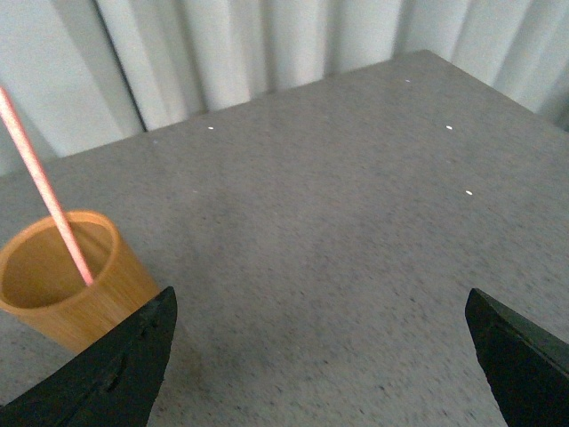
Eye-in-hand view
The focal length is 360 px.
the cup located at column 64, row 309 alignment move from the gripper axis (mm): 137 to the left, 79 down
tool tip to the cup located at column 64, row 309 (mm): 175
